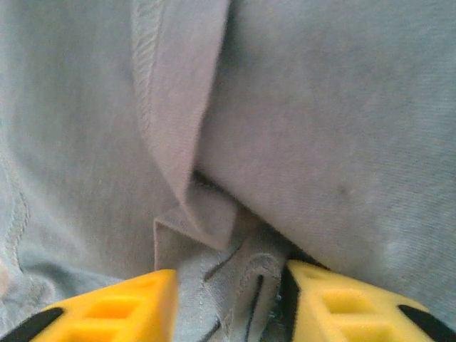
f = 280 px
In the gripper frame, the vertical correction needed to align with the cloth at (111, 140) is 41 mm up.
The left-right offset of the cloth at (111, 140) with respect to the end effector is 38 mm left.
